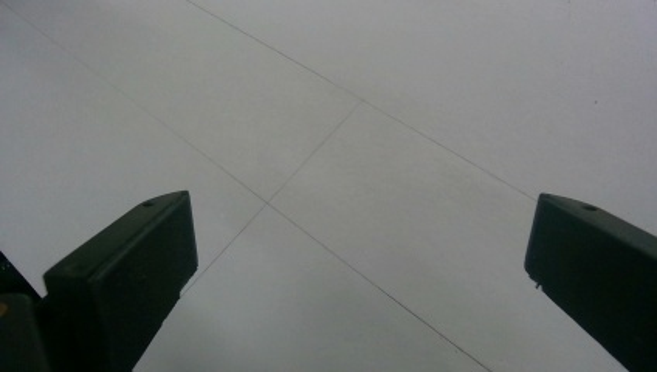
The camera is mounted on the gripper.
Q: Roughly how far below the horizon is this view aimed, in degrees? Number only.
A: 65
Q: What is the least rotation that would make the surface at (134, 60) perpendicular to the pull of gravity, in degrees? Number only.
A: 0
